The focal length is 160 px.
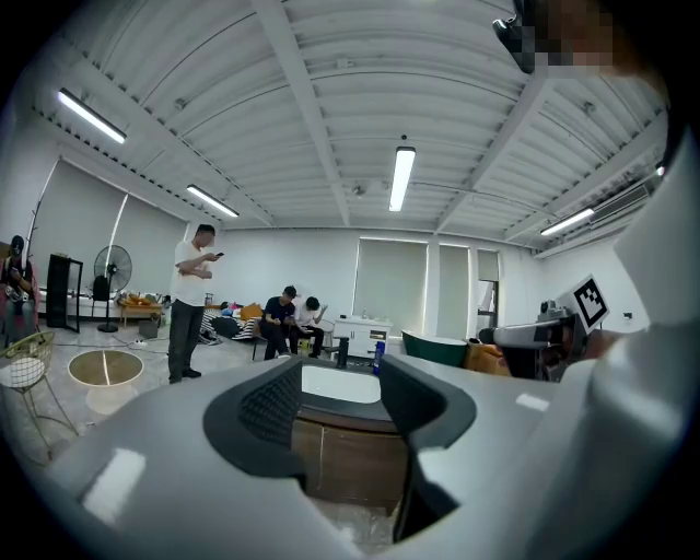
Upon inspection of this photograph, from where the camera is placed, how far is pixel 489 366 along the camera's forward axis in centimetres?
200.5

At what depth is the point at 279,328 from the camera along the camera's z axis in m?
2.23

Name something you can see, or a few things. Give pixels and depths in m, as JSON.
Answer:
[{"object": "sink", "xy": [339, 382], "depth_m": 0.763}]

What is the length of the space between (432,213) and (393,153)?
174.4cm

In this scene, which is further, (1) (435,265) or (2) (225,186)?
(1) (435,265)

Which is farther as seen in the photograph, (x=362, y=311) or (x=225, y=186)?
(x=362, y=311)

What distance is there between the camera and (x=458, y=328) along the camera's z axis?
3.31 meters

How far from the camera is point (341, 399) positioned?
0.59 metres

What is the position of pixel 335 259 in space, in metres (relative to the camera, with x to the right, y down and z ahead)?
(-0.289, -0.402, 3.793)

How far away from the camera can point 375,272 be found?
3.67m

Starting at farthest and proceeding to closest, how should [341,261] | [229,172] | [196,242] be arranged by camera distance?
[341,261]
[229,172]
[196,242]

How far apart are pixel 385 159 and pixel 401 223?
1757 millimetres

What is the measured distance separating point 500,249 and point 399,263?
109.11 inches

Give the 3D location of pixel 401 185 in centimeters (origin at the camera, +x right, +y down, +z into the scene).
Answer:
(68.3, -115.8, 187.0)

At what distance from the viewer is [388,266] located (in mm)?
3660

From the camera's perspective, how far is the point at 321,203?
3151 millimetres

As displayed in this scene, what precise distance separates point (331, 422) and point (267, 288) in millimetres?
3937

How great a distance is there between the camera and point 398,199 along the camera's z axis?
2186mm
